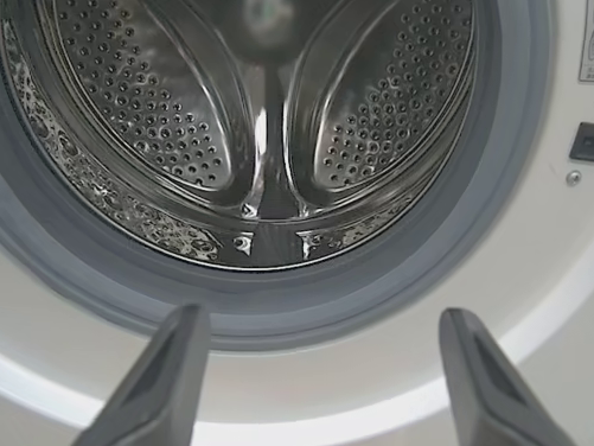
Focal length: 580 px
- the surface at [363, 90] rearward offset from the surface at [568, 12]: 373 mm.
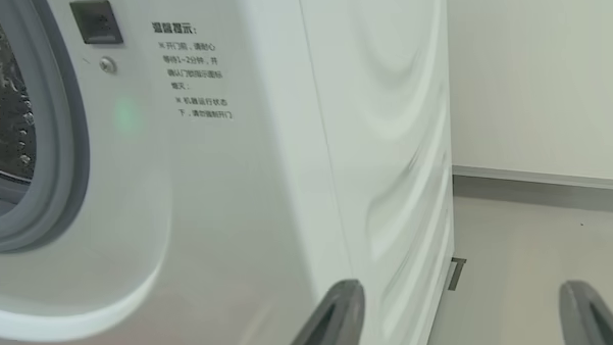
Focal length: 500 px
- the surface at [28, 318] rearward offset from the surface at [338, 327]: 382 mm.
